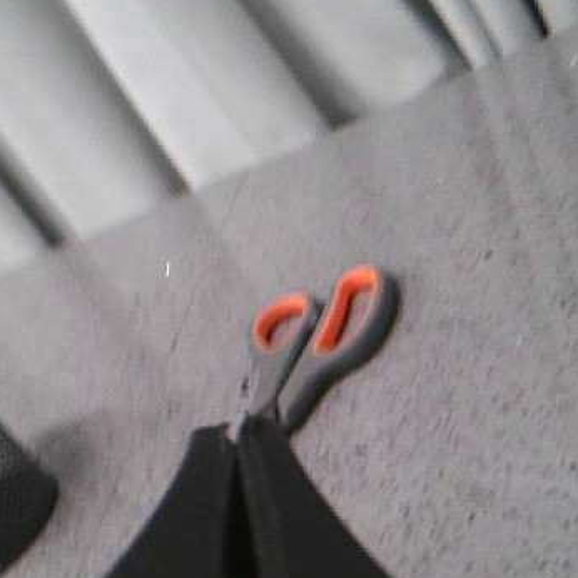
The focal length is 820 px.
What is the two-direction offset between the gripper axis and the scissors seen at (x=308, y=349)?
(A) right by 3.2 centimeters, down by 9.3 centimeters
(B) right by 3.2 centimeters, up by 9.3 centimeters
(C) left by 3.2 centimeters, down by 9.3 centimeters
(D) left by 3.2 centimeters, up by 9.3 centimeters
(A) right by 3.2 centimeters, down by 9.3 centimeters
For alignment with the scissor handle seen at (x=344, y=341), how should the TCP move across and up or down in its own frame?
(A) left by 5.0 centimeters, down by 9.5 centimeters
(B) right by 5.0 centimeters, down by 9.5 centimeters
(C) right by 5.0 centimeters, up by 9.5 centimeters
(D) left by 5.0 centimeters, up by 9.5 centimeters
(B) right by 5.0 centimeters, down by 9.5 centimeters
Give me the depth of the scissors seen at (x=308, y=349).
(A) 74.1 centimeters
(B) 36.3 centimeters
(B) 36.3 centimeters
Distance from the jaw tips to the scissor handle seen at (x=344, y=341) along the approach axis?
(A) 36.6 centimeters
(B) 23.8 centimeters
(B) 23.8 centimeters
